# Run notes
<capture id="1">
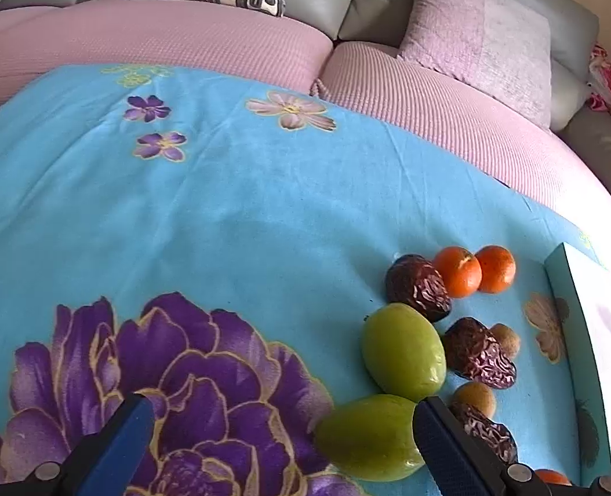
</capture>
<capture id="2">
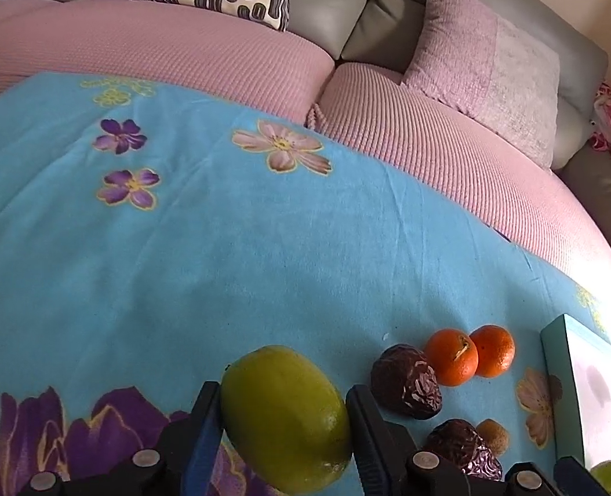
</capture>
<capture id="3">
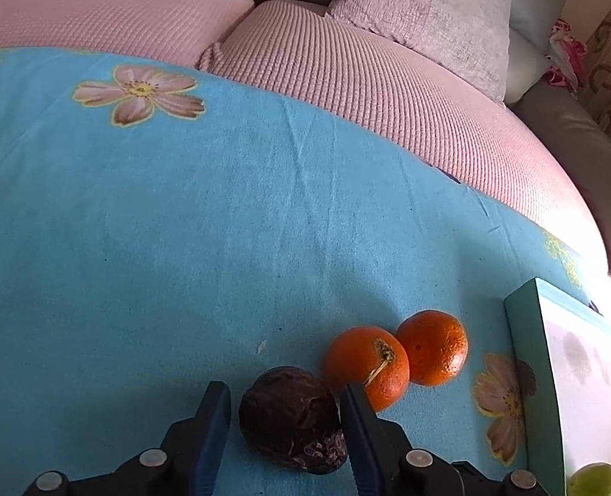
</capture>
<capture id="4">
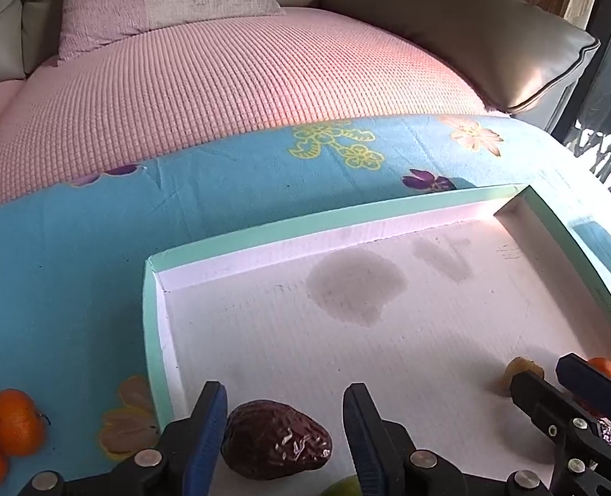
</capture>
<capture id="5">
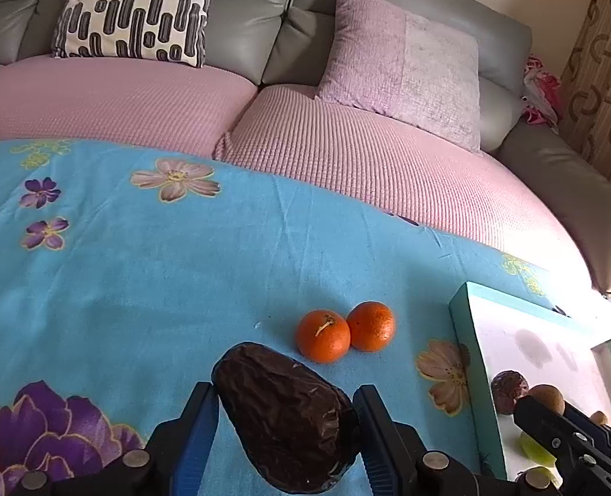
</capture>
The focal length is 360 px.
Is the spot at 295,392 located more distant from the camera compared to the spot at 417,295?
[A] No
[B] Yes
A
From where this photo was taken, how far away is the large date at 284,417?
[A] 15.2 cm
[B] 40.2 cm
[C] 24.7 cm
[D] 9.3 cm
D
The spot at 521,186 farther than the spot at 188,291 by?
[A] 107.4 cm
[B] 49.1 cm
B
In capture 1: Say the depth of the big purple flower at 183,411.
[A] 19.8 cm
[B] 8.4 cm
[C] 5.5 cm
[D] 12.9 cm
D
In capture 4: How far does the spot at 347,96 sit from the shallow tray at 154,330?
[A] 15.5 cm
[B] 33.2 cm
B
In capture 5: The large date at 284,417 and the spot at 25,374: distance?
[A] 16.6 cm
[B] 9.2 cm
A
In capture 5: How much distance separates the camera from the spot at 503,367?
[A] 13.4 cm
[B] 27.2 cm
B
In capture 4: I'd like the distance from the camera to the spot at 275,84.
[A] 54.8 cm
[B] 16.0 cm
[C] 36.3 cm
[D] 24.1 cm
C
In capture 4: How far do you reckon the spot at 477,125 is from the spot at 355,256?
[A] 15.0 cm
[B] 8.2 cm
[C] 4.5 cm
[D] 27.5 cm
D
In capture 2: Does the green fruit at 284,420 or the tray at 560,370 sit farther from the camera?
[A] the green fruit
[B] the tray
B
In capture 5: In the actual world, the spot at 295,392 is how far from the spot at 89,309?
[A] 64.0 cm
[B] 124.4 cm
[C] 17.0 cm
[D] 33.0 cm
C
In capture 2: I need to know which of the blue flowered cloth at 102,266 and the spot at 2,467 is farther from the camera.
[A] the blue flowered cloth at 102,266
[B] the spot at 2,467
A
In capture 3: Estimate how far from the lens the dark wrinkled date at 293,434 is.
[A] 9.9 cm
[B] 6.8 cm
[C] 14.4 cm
A
